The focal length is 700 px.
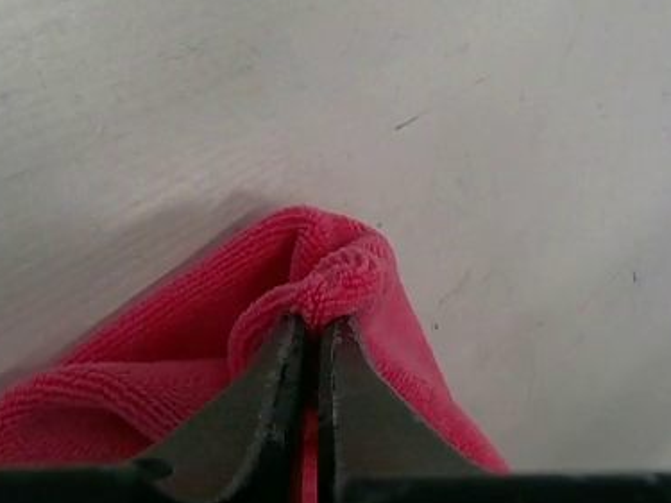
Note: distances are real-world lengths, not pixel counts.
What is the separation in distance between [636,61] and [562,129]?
5.4 cm

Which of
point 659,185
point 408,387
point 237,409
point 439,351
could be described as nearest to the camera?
point 237,409

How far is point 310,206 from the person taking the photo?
0.18 m

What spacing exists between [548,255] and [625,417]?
98mm

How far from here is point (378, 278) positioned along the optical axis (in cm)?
15.2

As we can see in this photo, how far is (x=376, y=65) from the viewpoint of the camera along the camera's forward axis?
7.76 inches

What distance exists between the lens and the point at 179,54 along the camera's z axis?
0.16 m

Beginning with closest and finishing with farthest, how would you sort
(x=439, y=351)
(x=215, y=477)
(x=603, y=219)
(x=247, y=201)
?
1. (x=215, y=477)
2. (x=247, y=201)
3. (x=439, y=351)
4. (x=603, y=219)

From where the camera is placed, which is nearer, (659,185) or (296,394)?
(296,394)

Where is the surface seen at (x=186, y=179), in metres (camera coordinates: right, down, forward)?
(-0.036, -0.017, 0.170)

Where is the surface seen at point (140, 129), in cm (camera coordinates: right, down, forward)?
(-4.5, -2.8, 16.1)

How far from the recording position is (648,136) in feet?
0.93

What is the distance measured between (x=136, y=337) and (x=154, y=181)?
3.6 cm

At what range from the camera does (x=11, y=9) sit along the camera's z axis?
0.14 meters

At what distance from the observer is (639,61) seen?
0.890ft

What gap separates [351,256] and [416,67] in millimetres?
79

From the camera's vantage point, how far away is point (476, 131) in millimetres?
224

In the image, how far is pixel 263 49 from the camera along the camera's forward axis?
0.578 ft

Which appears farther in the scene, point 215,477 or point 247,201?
point 247,201

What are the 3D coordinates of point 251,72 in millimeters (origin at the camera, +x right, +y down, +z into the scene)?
(-21, -45, 175)

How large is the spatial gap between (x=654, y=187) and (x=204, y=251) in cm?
20.5

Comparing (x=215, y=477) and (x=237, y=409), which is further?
(x=237, y=409)

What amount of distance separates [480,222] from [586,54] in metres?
0.08
